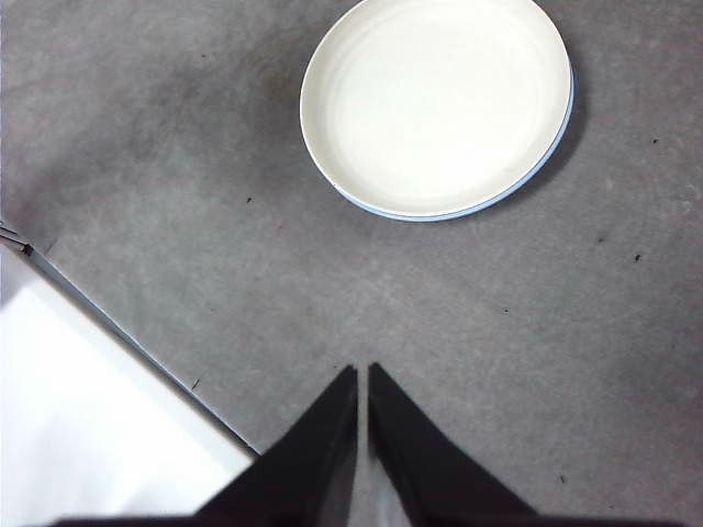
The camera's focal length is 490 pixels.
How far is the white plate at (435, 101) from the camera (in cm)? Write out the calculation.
Actual size ≈ 20.3 cm
Edge pixels: (300, 110), (570, 110)
Size in pixels = 570 − 300 = 270 px
Distance from the camera = focal length × actual size / size in pixels = 490 × 20.3 / 270 = 36.8 cm
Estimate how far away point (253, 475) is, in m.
0.075
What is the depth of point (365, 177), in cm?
39.2
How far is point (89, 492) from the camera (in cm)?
37.8
